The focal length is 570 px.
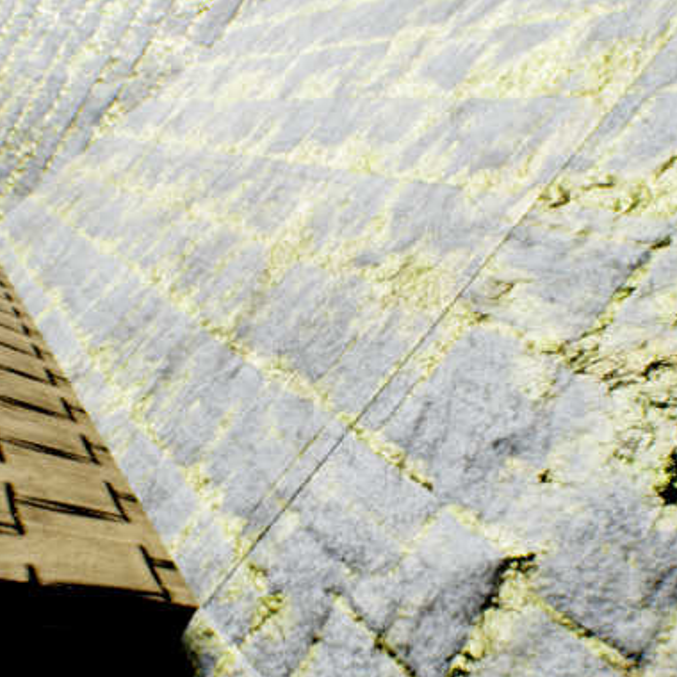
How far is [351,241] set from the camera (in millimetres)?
1797

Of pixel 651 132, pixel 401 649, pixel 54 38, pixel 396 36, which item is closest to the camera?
pixel 401 649

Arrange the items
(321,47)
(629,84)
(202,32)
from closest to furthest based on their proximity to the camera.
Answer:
(629,84) → (321,47) → (202,32)

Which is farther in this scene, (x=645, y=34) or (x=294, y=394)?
(x=645, y=34)

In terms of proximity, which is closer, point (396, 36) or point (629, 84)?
point (629, 84)

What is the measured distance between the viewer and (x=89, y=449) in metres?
1.76

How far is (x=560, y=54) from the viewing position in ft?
5.85

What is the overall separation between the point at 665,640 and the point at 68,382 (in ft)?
7.23

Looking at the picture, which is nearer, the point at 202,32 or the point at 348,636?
the point at 348,636

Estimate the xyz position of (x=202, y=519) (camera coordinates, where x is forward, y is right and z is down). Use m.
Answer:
(1.41, -0.34, 0.46)

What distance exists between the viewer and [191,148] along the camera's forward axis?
325 centimetres

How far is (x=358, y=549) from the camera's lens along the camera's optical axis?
1.12 meters

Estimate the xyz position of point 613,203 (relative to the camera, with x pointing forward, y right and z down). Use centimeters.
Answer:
(131, 62, -30)

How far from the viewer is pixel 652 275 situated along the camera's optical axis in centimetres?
114

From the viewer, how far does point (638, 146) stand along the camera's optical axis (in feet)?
4.50

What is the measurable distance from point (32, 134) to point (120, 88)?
105cm

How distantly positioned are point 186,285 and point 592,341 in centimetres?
159

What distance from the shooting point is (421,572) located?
3.33 feet

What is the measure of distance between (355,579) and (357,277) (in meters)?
0.87

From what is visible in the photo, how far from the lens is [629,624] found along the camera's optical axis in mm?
821

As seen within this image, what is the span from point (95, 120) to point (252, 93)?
7.42ft

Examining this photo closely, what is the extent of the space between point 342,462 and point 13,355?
1617 millimetres

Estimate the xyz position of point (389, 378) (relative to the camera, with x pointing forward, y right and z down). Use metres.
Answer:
(1.35, 0.12, 0.10)
